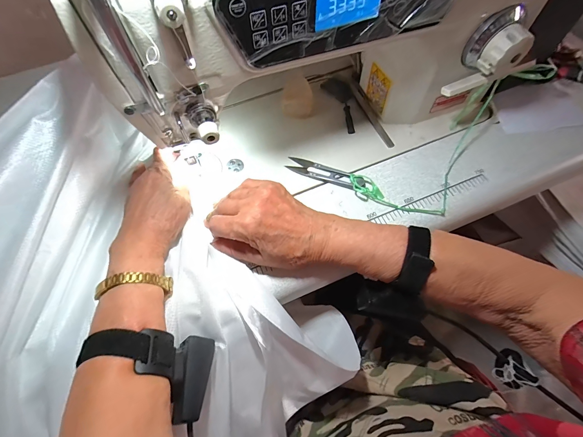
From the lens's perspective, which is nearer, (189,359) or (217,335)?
(189,359)

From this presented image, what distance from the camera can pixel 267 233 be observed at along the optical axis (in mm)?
281

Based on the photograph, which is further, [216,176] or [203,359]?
[216,176]

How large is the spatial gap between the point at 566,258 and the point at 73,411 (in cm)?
68.4

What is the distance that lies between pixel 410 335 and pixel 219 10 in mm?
453

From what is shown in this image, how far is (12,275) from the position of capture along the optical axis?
0.284 metres

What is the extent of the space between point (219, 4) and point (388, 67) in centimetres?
22.5

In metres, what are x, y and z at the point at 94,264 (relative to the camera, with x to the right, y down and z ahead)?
(-0.218, 0.051, 0.329)

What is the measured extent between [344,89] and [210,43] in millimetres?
246

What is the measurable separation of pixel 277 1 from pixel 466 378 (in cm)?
46.5

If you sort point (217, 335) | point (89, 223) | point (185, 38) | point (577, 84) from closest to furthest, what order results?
1. point (185, 38)
2. point (217, 335)
3. point (89, 223)
4. point (577, 84)

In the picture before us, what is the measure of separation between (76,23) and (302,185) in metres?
0.249

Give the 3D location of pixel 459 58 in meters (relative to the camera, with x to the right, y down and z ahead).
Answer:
(0.182, -0.174, 0.323)

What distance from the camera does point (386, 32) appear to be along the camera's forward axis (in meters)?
0.256

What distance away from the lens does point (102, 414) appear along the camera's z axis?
19.3cm

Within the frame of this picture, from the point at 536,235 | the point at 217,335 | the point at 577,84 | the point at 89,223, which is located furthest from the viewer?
the point at 536,235

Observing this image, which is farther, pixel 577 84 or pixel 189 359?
pixel 577 84

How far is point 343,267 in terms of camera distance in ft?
0.983

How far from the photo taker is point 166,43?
0.209m

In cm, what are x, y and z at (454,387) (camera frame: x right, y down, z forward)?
(20.4, 21.1, 37.2)

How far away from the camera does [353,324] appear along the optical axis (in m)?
0.494

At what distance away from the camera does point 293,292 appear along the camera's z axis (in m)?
0.323

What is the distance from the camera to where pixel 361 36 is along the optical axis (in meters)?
0.254
